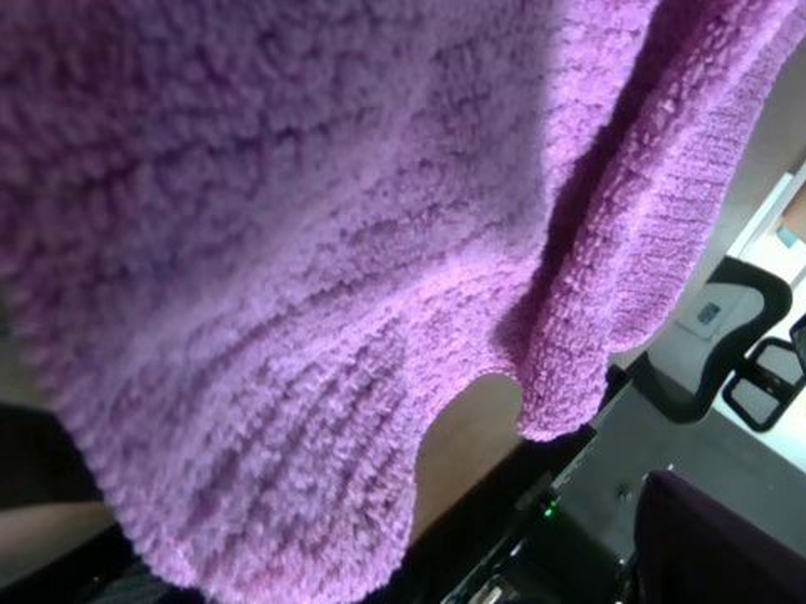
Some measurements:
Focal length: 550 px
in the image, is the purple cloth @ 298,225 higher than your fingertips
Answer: yep
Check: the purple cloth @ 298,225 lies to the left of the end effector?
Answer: yep
